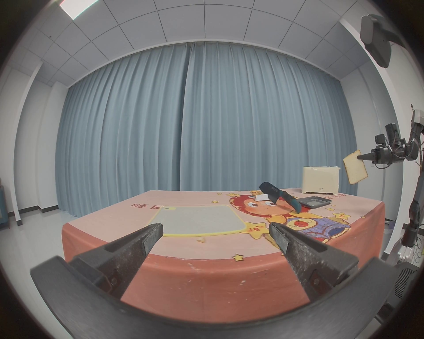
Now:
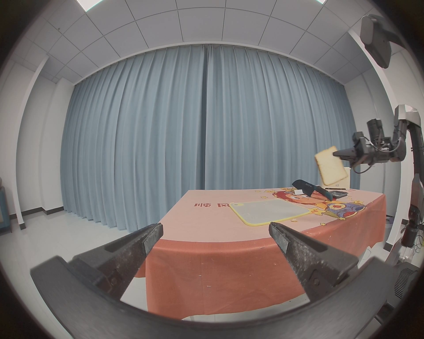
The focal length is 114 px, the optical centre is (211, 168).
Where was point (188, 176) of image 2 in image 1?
[164, 177]
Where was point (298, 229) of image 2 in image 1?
[187, 253]
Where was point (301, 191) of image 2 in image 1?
[266, 196]
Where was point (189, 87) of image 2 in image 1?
[168, 87]
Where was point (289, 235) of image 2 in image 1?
on the gripper
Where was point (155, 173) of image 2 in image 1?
[135, 173]
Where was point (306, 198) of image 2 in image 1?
[267, 207]
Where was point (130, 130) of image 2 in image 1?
[113, 131]
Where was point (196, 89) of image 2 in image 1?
[176, 88]
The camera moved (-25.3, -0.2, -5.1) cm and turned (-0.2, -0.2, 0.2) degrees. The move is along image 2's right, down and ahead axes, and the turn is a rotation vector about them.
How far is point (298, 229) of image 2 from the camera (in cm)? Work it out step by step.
Same point in image 1: (187, 253)
Lens distortion: too large to triangulate
Depth ≈ 21.8 cm
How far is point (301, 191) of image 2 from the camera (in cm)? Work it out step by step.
Same point in image 1: (266, 196)
Lens distortion: too large to triangulate
Depth ≈ 53.6 cm
